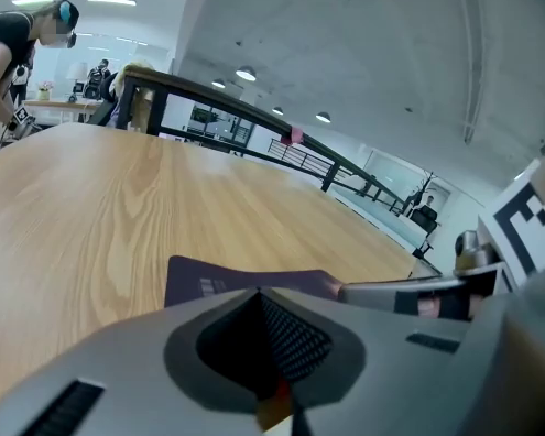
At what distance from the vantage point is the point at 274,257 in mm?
222

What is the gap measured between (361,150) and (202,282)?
653.3 centimetres

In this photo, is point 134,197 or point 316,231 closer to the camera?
point 134,197

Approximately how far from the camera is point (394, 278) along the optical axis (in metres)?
0.321

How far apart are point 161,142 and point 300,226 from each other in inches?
21.35

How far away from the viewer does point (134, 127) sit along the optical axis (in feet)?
1.927

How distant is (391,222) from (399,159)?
16.878 ft

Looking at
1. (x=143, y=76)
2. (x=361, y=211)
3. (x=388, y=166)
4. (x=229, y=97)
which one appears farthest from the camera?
(x=388, y=166)

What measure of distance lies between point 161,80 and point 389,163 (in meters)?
6.378

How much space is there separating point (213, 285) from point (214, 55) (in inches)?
243.50

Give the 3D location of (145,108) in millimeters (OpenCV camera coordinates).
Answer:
(-572, -500, 535)

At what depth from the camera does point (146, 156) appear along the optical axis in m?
0.319

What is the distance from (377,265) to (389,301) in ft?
0.945

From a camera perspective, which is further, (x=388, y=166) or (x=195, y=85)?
(x=388, y=166)

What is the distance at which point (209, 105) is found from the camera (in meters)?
0.665

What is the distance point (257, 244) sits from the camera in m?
0.229

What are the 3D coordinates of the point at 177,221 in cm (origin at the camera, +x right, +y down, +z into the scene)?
(-12.1, 0.6, 19.2)

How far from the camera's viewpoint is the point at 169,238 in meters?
0.163

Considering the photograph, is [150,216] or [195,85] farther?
[195,85]

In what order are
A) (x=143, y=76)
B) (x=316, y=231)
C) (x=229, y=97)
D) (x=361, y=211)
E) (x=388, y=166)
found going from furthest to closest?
1. (x=388, y=166)
2. (x=361, y=211)
3. (x=229, y=97)
4. (x=143, y=76)
5. (x=316, y=231)

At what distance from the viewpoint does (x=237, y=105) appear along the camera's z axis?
71.9cm

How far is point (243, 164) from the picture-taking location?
0.660 metres

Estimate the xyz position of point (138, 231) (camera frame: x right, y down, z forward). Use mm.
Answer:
(-144, 17, 146)
